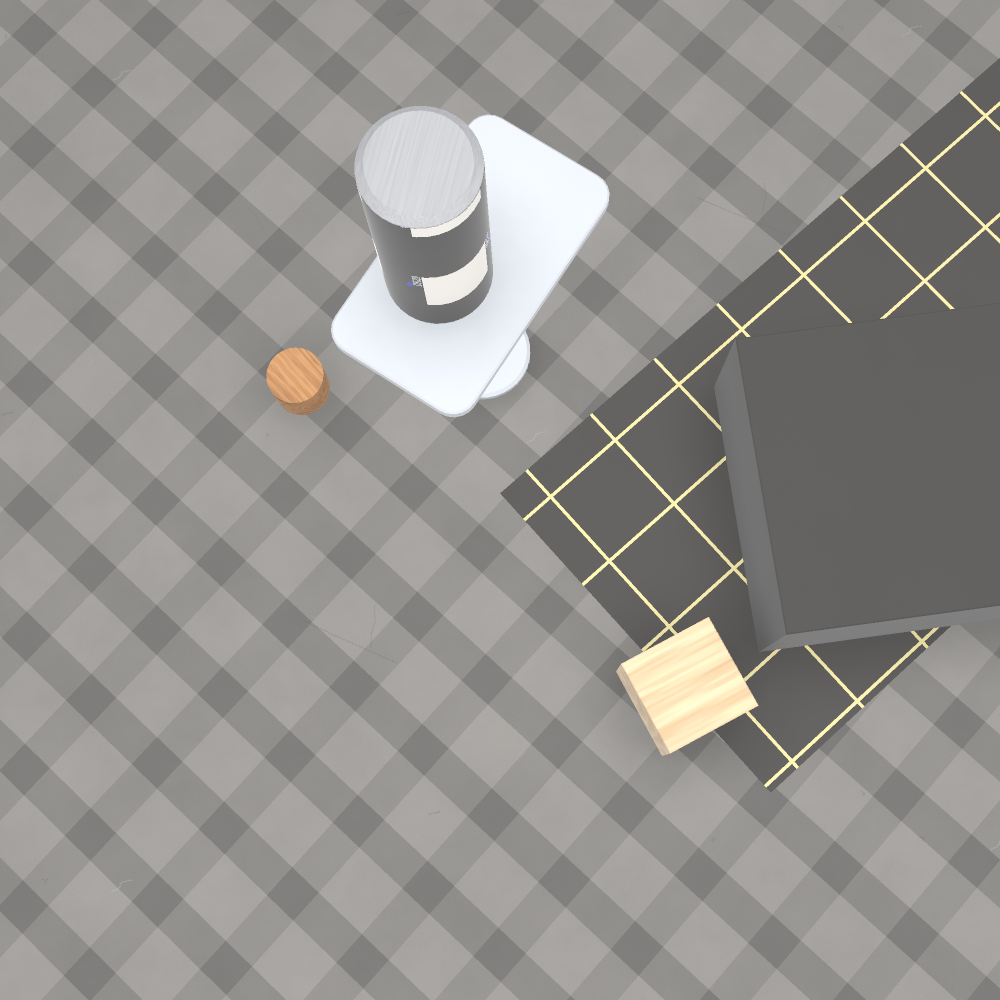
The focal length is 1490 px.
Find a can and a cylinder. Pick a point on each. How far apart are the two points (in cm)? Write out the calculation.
Can: at (427, 211), depth ~ 59.9 cm
Cylinder: at (298, 381), depth ~ 86.3 cm
Gap across the image ~ 10.0 cm
Depth gap = 86.3 - 59.9 = 26.4 cm
Total distance = sqrt(gap across the image**2 + depth gap**2) = sqrt(10.0**2 + 26.4**2) = 28.2 cm
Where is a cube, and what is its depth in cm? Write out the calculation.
Location: (686, 686)
Edges: (638, 712), (733, 661)
Span in pixels = sqrt((733 - 638)**2 + (712 - 661)**2) = 108 px
Real span ~ 5.9 cm
Depth = focal length * real span / span in pixels = 1490 * 5.9 / 108 = 81.4 cm
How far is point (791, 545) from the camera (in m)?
0.768
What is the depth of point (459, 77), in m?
0.927
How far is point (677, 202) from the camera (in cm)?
90.8
